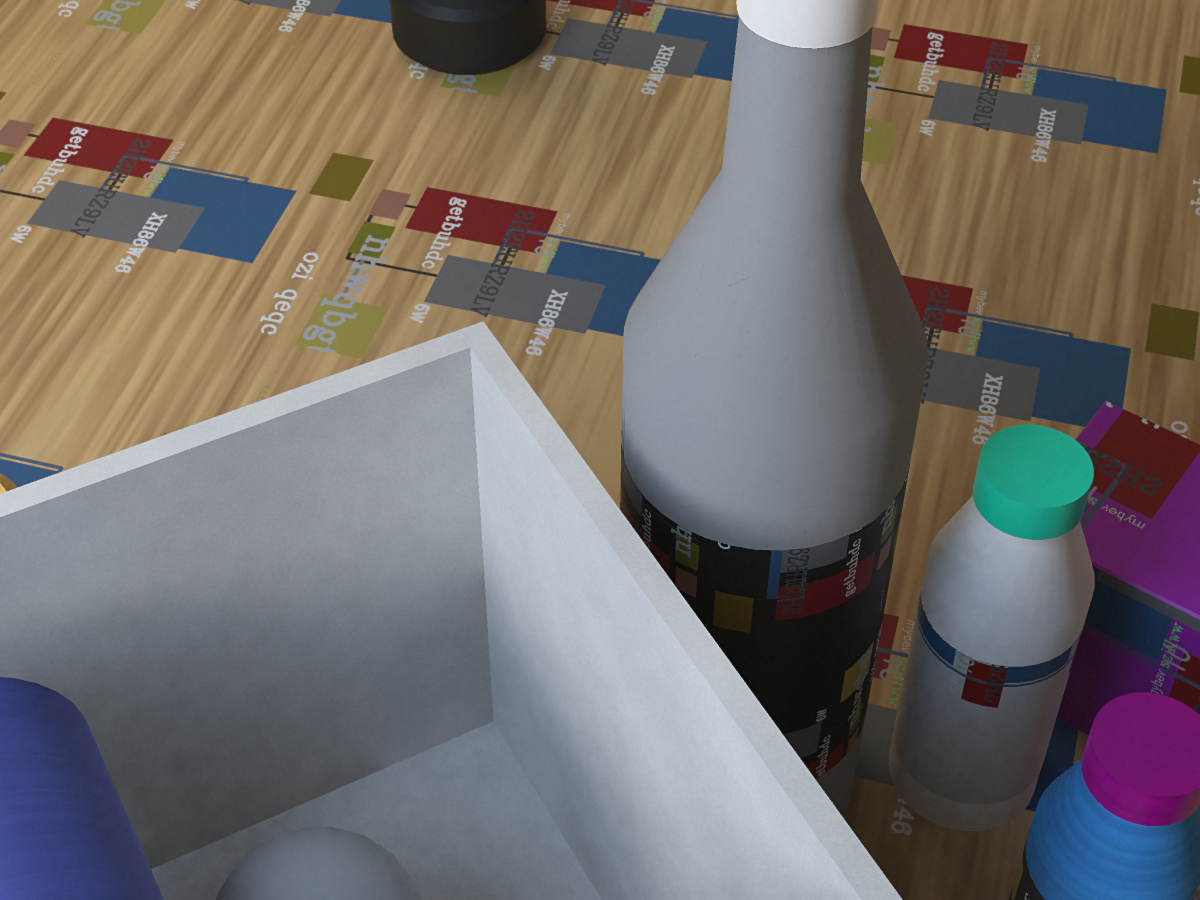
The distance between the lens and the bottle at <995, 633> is 535 millimetres.
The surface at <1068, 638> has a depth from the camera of 543 millimetres.
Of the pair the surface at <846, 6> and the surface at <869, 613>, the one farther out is the surface at <869, 613>.
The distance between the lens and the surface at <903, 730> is 596 millimetres.
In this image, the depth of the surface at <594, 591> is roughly 485 millimetres.
